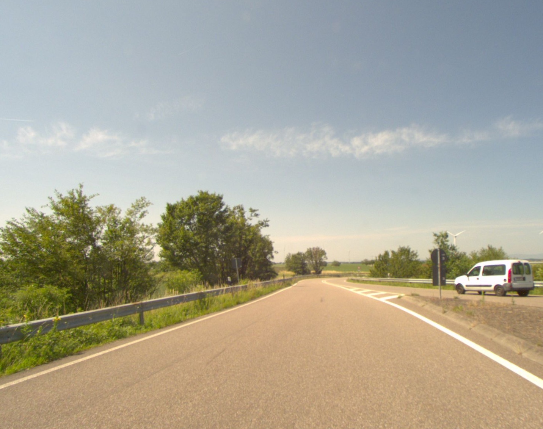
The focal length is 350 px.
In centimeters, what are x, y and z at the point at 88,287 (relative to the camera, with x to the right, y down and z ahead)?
(-824, 337, 1639)

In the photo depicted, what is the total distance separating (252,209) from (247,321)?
80.1 feet

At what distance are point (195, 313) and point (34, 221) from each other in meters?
8.69

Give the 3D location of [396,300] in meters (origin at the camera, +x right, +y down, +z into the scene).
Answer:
(5.50, 3.73, 14.25)

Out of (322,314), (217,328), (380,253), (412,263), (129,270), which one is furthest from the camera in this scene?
(380,253)

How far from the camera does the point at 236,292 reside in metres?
17.7

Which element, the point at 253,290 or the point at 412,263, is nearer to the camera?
the point at 253,290

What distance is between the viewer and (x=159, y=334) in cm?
930

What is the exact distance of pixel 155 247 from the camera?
64.5 feet

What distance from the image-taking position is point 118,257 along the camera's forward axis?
1618 centimetres

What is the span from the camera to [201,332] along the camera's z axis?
8.95m

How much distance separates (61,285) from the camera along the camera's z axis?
14881 mm

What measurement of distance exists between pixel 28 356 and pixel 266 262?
45914mm

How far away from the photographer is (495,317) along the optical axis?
763 centimetres

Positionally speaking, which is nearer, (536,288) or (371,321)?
(371,321)

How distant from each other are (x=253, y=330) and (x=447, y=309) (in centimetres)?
587

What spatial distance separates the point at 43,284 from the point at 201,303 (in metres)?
5.84

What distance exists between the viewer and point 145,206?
19936mm

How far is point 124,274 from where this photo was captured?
16199mm

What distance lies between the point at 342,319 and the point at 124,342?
18.7 feet

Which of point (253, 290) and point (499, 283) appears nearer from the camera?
point (499, 283)

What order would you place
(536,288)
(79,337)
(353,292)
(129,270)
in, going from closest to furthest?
(79,337), (536,288), (129,270), (353,292)

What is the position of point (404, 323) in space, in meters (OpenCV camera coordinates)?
(3.50, 2.83, 8.46)
